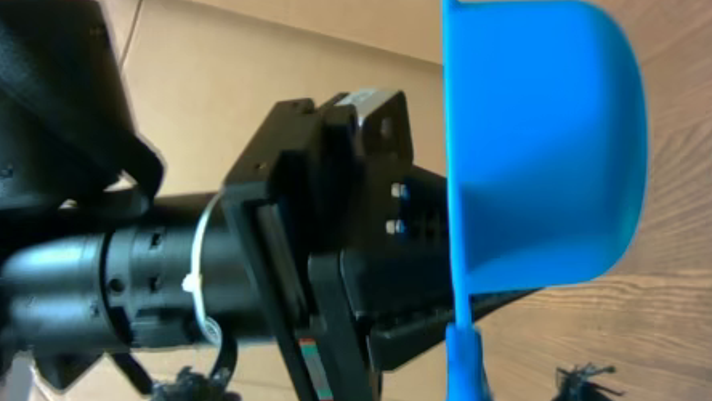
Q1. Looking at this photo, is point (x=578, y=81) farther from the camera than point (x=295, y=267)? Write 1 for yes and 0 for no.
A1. 0

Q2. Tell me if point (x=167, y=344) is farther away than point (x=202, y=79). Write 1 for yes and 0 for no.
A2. 0

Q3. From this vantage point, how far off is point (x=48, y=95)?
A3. About 0.165m.

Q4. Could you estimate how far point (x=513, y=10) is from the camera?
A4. About 0.121m.

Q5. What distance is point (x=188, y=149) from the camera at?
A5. That's 0.792m.

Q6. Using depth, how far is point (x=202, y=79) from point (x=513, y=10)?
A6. I'd say 0.760m.

